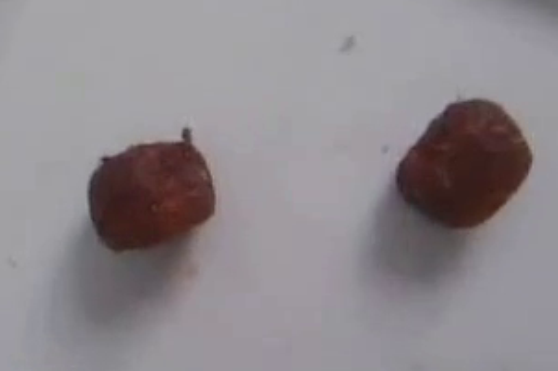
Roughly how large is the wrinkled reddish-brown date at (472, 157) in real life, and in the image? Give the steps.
True size ~ 2.4 cm
Edge pixels: (421, 209), (511, 119)
Size in the image = sqrt((511 - 421)**2 + (209 - 119)**2) = 127 px
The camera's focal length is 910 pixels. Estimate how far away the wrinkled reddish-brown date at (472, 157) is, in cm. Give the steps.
Depth = focal length * true size / size in the image = 910 * 2.4 / 127 = 17.2 cm
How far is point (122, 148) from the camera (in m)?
0.199
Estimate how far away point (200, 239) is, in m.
0.196
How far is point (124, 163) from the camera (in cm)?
18.0
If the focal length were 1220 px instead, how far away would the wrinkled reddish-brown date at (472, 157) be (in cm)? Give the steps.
Depth = focal length * true size / size in the image = 1220 * 2.4 / 127 = 23.1 cm
